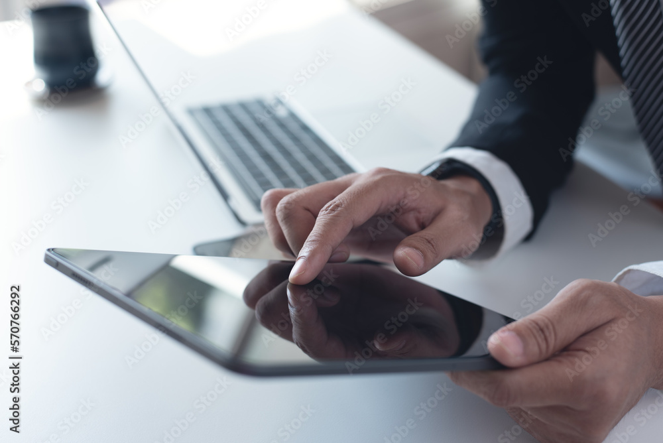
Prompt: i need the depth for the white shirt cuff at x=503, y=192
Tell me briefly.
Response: Approximately 58.8 cm.

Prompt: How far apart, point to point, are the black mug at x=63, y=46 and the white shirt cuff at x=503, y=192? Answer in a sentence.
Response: It comes to 44.6 cm.

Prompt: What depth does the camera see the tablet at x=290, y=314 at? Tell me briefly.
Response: Approximately 44.3 cm.

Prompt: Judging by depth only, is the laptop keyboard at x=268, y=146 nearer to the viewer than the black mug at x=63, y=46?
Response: Yes

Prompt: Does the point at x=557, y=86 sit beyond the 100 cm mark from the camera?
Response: No

